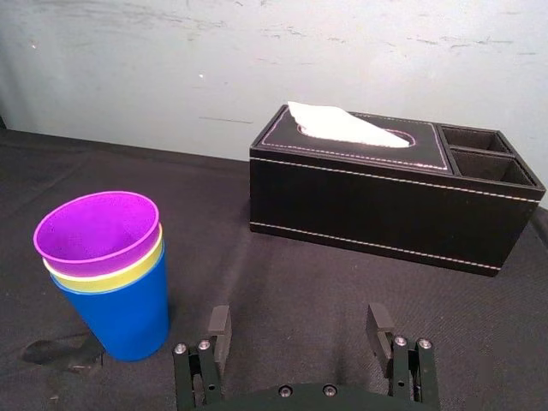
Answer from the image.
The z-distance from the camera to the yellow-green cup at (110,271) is 0.170 m.
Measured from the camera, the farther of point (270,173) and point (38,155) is point (38,155).
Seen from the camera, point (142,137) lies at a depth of 0.806 m.
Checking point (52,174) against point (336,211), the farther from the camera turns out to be point (52,174).
